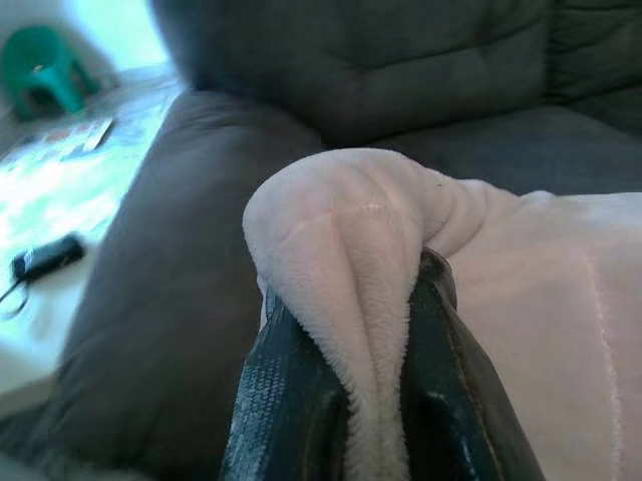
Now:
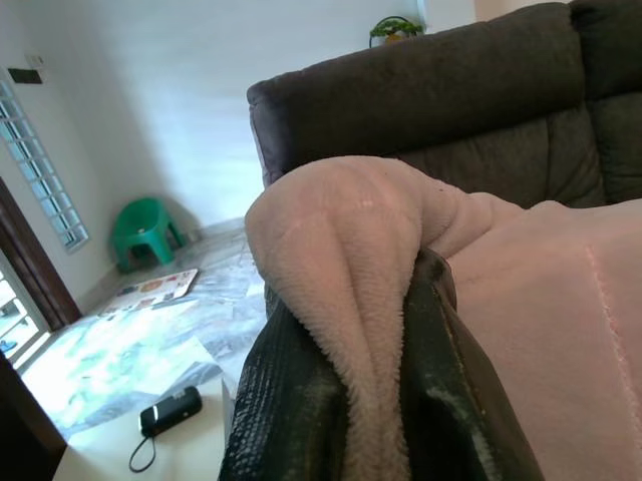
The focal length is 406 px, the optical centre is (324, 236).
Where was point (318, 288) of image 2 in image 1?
moved
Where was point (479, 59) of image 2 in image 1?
out of view
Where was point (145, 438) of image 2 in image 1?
[17, 282]
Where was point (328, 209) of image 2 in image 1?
moved
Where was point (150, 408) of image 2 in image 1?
[24, 253]
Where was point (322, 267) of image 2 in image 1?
moved
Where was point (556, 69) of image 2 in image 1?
out of view
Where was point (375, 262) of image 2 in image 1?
moved
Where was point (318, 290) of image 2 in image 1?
moved
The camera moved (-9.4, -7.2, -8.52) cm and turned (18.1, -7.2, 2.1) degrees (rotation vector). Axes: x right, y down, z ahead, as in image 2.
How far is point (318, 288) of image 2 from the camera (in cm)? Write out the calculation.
Match in image 1: it moved, so can't triangulate
Depth by eye: about 6.1 cm
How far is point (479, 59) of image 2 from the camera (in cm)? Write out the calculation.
Match in image 1: out of view, so can't triangulate
Depth by eye: about 81.6 cm
